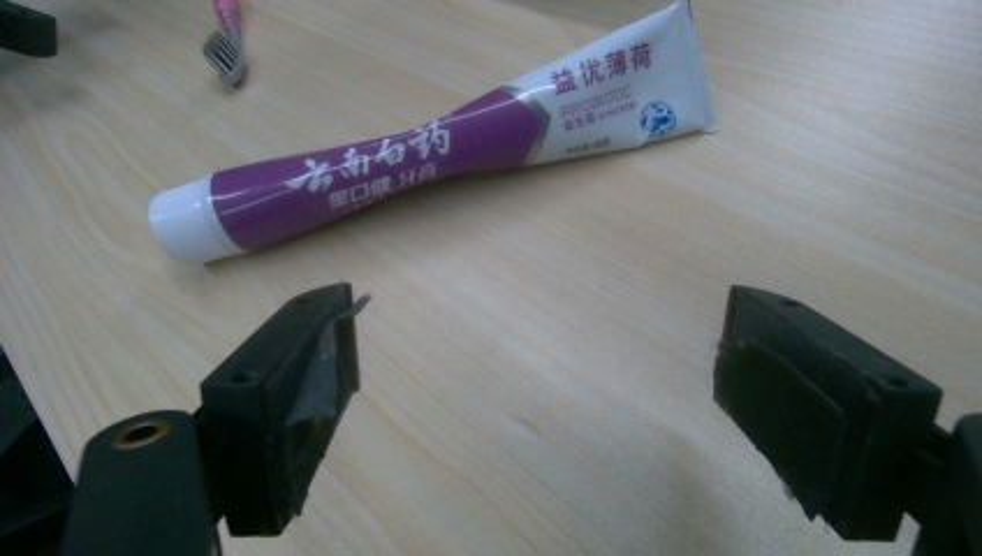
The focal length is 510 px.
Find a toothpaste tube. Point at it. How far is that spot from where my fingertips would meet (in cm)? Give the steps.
Where the fingertips would meet: pixel (529, 307), depth ≈ 11.2 cm
Toothpaste tube: pixel (619, 98), depth ≈ 17.4 cm
Forward = object depth - fingertip depth = 17.4 - 11.2 = 6.2 cm
Right of the fingertips ≈ 3.6 cm
Down from the fingertips ≈ -6.9 cm
Total distance = √(forward² + right² + down²) = √(6.2² + 3.6² + (-6.9)²) = 10.0 cm
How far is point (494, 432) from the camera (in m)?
0.138
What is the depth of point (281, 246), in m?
0.188
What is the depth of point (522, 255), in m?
0.170
